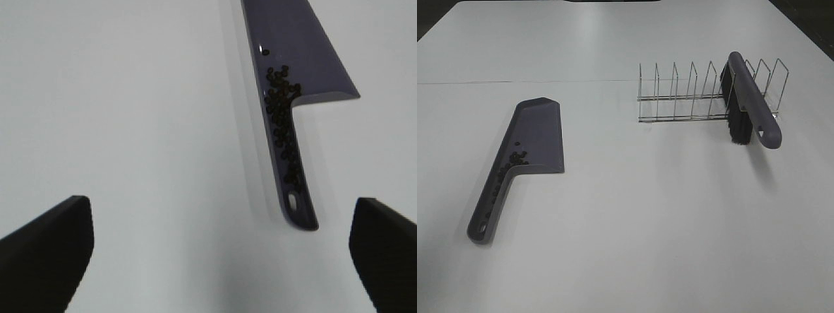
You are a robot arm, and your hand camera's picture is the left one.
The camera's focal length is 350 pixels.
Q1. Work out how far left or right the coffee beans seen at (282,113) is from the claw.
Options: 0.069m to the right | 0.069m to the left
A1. 0.069m to the right

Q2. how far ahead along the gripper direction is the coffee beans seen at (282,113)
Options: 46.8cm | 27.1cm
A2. 27.1cm

